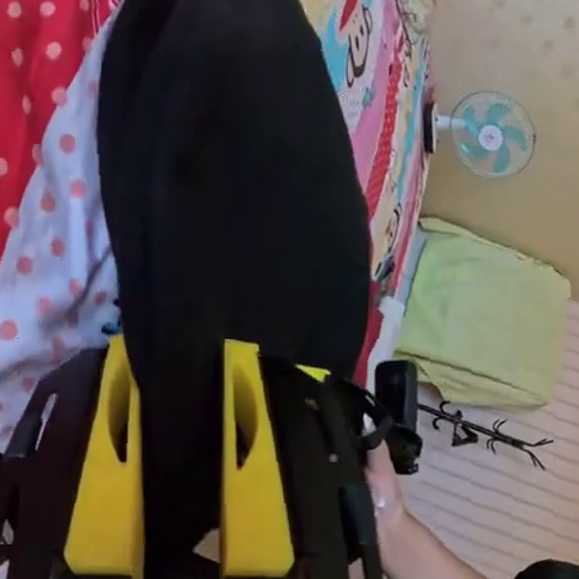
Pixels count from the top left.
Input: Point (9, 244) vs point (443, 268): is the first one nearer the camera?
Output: Yes
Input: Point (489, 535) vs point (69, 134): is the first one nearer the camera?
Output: No
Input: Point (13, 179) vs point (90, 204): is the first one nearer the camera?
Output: Yes
